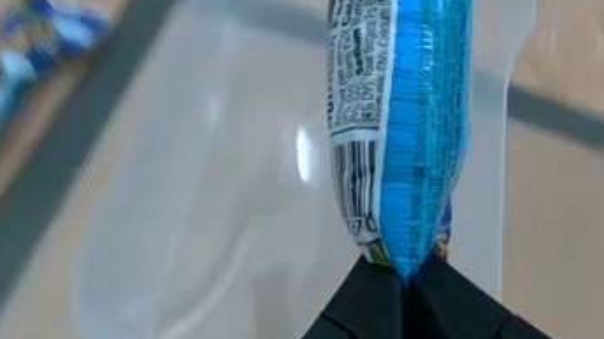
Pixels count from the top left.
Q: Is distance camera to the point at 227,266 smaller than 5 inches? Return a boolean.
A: False
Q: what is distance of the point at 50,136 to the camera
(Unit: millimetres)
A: Around 269 millimetres
